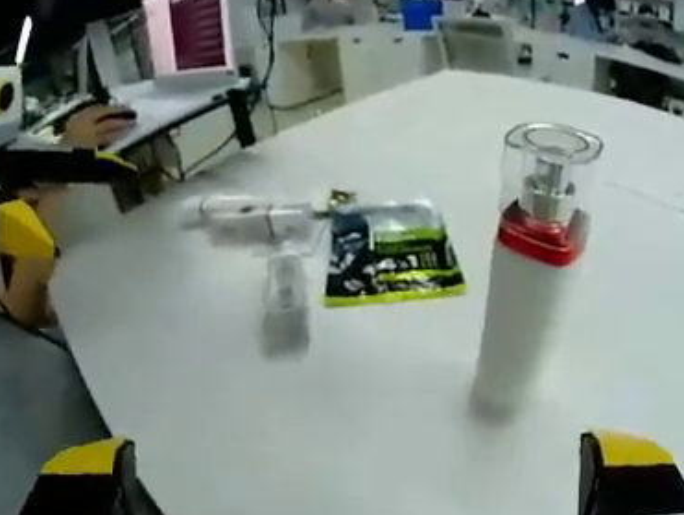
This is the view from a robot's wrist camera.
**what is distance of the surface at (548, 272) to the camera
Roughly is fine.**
149 mm

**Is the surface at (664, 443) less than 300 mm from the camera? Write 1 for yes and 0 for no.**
1

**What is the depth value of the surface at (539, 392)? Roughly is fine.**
225 mm

